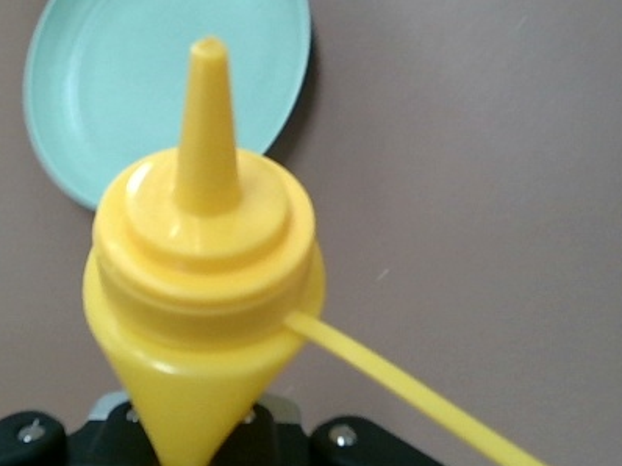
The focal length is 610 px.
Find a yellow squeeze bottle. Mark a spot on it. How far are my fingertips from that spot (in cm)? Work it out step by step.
Where the fingertips would meet: pixel (209, 371), depth ≈ 16.4 cm
Yellow squeeze bottle: pixel (205, 257), depth ≈ 9.5 cm
Forward = object depth - fingertip depth = 9.5 - 16.4 = -6.9 cm
Right of the fingertips ≈ 0.4 cm
Down from the fingertips ≈ -4.3 cm
Total distance = sqrt(forward^2 + right^2 + down^2) = sqrt((-6.9)^2 + 0.4^2 + (-4.3)^2) = 8.1 cm
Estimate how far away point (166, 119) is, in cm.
38.1
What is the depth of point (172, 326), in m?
0.10
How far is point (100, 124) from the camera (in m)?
0.40
